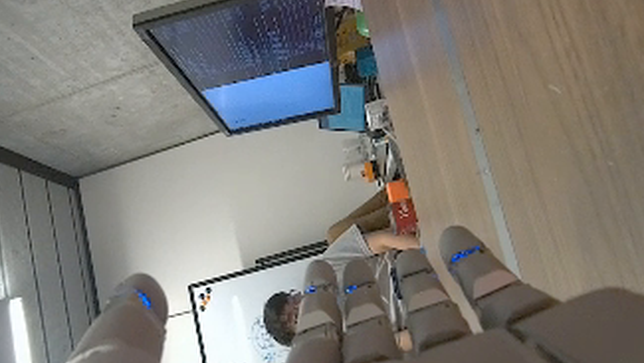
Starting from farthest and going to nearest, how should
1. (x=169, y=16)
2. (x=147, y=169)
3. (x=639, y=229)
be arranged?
(x=147, y=169) → (x=169, y=16) → (x=639, y=229)

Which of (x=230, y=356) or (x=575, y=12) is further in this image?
(x=230, y=356)

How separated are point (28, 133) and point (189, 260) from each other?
3.197ft

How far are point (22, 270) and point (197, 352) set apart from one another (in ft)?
3.084

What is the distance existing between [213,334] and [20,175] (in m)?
1.205

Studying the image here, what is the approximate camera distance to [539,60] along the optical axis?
0.730 feet

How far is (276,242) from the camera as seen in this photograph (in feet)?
7.764

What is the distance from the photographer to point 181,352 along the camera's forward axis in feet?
7.261

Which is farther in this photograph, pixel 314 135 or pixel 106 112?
pixel 314 135

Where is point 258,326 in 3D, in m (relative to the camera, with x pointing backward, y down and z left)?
(-2.003, 0.634, 0.307)

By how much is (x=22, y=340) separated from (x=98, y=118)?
977mm

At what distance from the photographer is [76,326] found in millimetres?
2091

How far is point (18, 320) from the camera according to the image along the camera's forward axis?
1.606 m

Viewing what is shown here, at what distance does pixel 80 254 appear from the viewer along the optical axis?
2.300 meters

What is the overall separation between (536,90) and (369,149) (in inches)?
79.87

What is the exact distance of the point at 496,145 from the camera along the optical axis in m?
0.290

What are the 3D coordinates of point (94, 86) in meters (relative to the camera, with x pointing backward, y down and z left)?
(-1.777, -0.361, 0.952)

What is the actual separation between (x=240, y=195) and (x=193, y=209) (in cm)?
28.3

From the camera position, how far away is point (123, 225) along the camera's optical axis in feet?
7.898

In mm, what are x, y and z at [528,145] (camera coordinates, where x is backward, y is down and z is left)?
(-250, -14, -103)

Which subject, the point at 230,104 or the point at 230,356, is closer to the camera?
the point at 230,104

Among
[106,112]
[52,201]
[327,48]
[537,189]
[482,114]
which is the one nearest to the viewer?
[537,189]

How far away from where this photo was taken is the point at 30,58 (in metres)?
1.515
